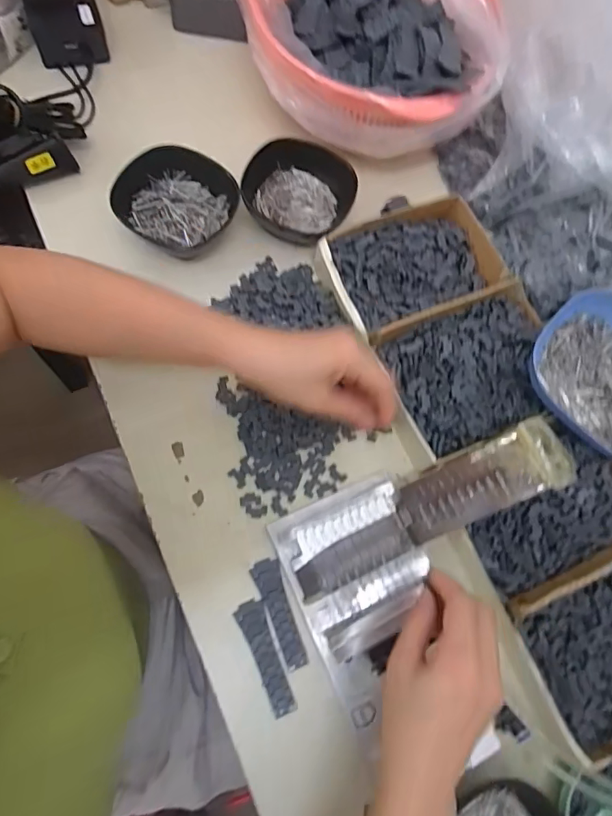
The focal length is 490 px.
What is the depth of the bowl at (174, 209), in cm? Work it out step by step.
Opposite edges: (124, 168), (225, 229)
Real size ≈ 11.6 cm
Size in the image = sqrt((225 - 124)^2 + (229 - 168)^2) = 118 px
Depth = focal length * real size / size in the image = 490 * 11.6 / 118 = 48.2 cm
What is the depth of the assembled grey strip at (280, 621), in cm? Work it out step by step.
Opposite edges: (260, 560), (302, 666)
Real size ≈ 9.3 cm
Size in the image = sqrt((302 - 260)^2 + (666 - 560)^2) = 114 px
Depth = focal length * real size / size in the image = 490 * 9.3 / 114 = 40.0 cm
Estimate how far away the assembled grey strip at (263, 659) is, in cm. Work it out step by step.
Opposite edges: (244, 603), (290, 713)
Real size ≈ 9.4 cm
Size in the image = sqrt((290 - 244)^2 + (713 - 603)^2) = 119 px
Depth = focal length * real size / size in the image = 490 * 9.4 / 119 = 38.7 cm
